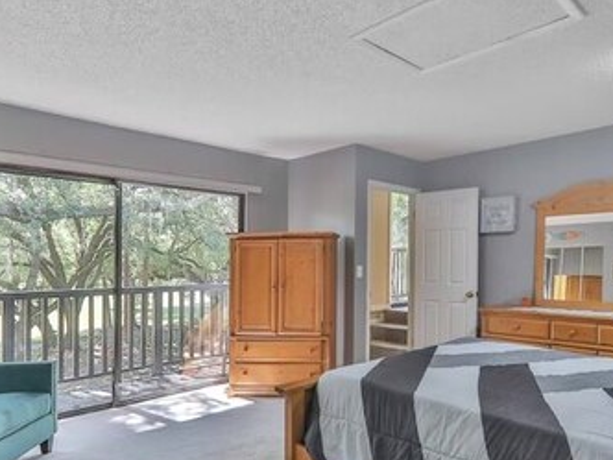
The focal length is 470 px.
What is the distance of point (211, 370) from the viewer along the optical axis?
519cm

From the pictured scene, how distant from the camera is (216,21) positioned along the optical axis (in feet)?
7.65

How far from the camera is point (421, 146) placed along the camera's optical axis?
4521mm

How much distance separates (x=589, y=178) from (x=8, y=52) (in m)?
4.09

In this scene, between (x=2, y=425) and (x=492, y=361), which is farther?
(x=2, y=425)

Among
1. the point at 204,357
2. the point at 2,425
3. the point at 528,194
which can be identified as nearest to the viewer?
the point at 2,425

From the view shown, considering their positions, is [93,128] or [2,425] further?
[93,128]

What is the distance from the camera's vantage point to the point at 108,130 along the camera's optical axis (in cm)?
423

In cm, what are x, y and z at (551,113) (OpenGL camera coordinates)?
(186, 88, -338)

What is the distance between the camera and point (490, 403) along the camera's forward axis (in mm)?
1665

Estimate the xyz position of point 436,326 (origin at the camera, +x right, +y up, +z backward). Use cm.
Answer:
(137, -100, -468)

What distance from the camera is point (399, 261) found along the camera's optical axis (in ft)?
21.4

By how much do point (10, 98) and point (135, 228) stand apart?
146 centimetres

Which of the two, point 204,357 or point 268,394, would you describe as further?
point 204,357

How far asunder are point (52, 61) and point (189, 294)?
269 centimetres

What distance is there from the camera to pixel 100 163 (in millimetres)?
4147

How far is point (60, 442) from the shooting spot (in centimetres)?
336

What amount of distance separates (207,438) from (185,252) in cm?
222

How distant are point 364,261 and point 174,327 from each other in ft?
6.74

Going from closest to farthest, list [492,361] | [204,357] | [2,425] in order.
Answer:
[492,361] → [2,425] → [204,357]

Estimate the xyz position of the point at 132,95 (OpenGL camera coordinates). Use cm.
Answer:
(-113, 90, -344)

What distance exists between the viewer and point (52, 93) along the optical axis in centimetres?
349

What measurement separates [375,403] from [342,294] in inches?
105
